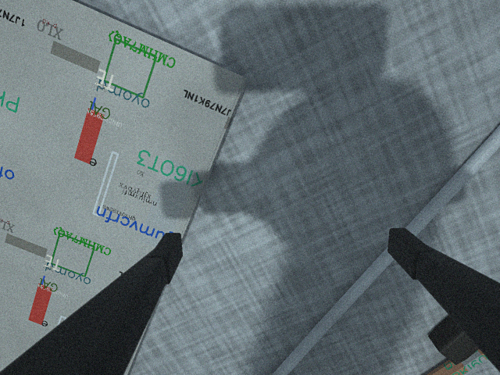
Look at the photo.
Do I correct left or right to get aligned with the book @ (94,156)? left
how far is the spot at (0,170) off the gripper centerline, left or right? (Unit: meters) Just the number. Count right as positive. -0.127
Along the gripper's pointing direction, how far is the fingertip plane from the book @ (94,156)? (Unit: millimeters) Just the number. 36
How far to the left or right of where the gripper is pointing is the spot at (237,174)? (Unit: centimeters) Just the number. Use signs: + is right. -1.9
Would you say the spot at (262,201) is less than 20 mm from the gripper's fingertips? no
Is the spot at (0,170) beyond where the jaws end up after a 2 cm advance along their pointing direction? yes
